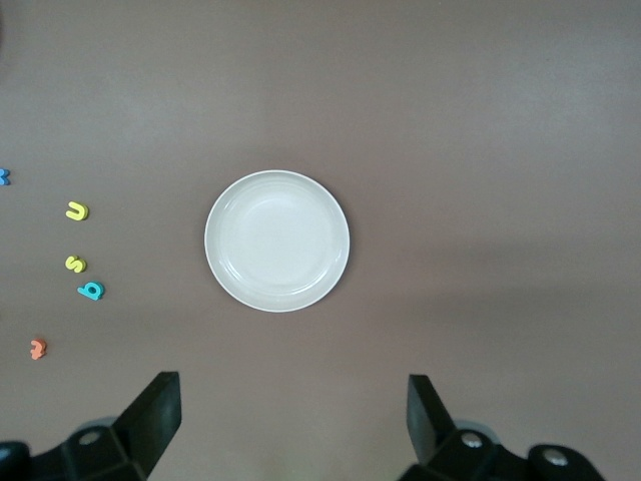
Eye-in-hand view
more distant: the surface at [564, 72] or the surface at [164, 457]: The surface at [164, 457].
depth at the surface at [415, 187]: 54 centimeters.
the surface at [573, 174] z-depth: 54 centimeters.
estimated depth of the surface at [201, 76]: 52 centimeters.
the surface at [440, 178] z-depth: 54 centimeters.
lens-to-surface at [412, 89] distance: 52 centimeters.
